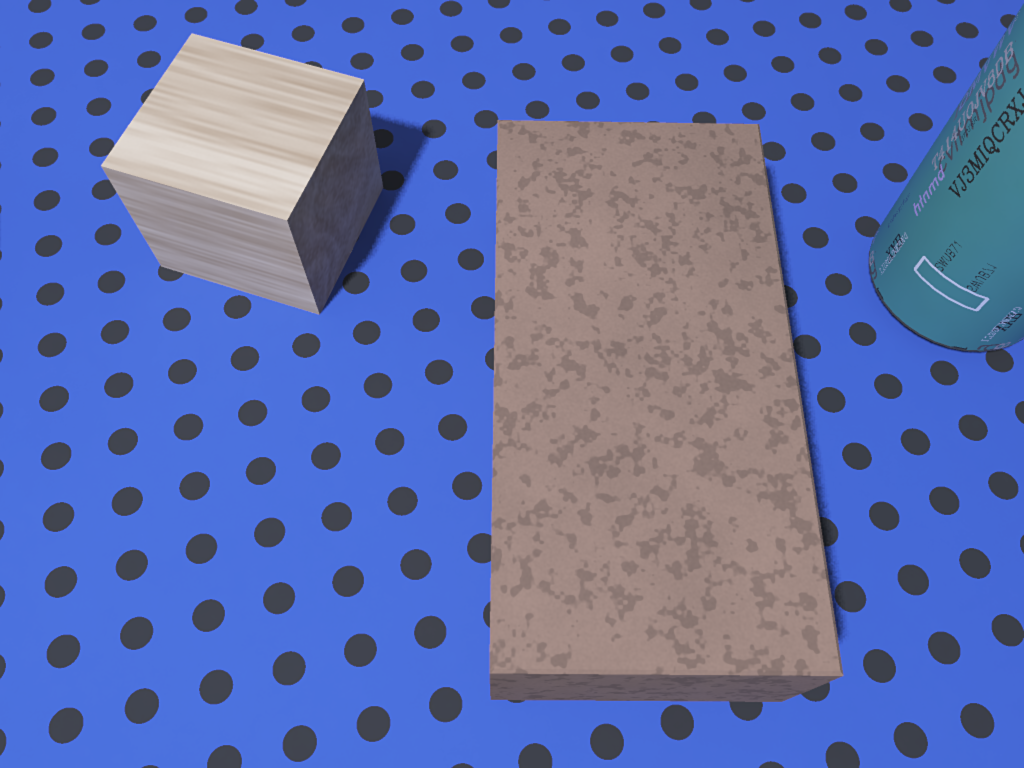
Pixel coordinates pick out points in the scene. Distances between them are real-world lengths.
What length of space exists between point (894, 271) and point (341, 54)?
195 mm

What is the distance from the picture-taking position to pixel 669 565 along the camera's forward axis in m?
0.187

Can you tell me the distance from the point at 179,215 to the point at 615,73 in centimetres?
15.5

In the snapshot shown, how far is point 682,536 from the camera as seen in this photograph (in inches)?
7.47

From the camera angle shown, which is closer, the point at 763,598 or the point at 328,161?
the point at 763,598

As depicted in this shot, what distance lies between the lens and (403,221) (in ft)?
0.915

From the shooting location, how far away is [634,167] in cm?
23.3

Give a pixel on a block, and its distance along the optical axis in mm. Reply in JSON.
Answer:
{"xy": [250, 171], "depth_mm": 229}

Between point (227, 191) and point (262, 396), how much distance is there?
0.058m

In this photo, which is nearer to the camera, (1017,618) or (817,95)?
(1017,618)

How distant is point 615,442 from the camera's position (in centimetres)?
19.9

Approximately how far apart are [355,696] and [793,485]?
0.115m

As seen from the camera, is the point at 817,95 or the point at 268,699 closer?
the point at 268,699

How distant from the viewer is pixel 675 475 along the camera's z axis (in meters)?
0.196

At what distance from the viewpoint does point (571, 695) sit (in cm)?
20.8

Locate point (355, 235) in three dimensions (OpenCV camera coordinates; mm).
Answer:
(-48, -45, 273)

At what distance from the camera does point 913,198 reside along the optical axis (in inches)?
9.47

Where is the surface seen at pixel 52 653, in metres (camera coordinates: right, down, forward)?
(-0.113, 0.066, 0.220)
